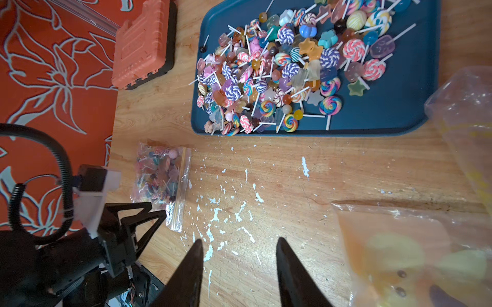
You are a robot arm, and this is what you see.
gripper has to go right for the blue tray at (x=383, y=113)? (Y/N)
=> Y
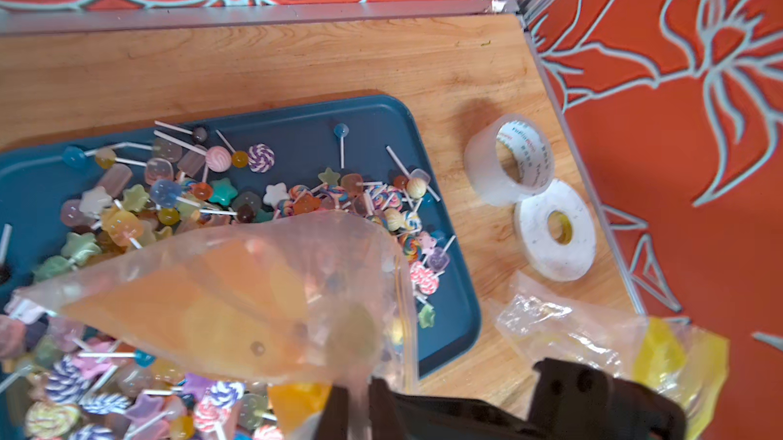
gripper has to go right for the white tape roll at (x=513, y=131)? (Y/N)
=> Y
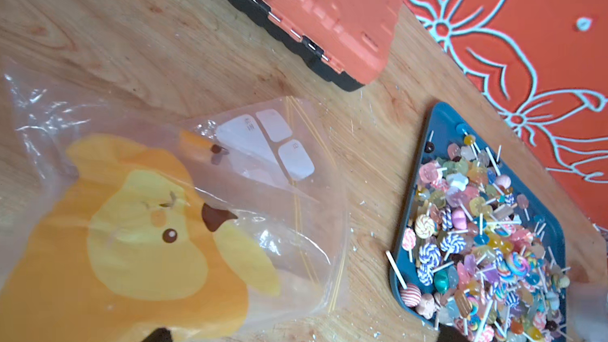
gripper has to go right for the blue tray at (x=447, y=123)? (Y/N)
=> Y
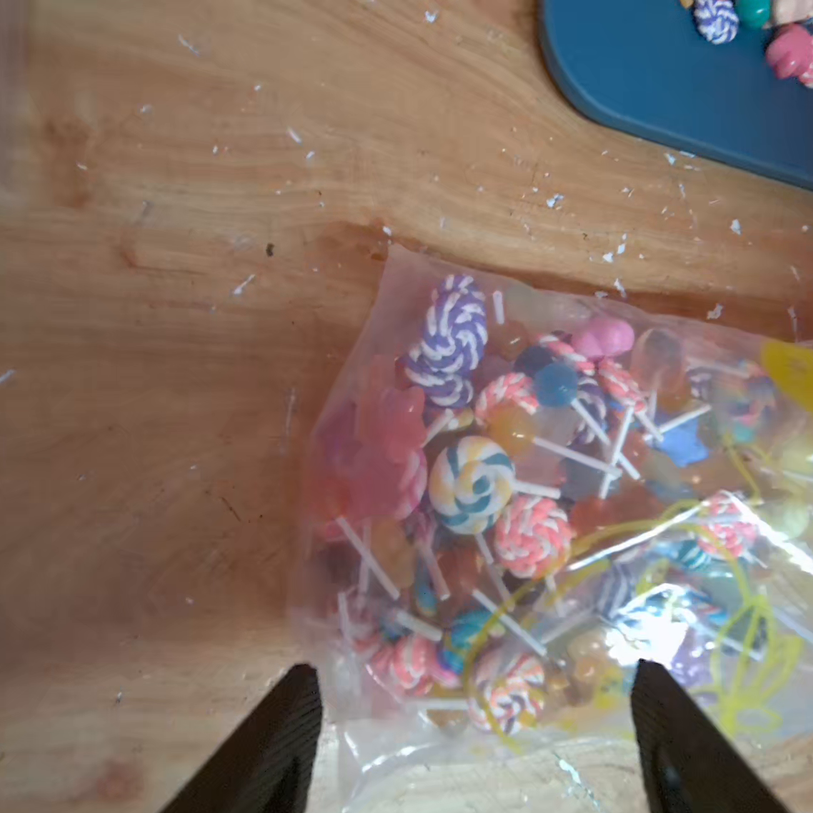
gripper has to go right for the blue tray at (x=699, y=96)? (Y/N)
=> Y
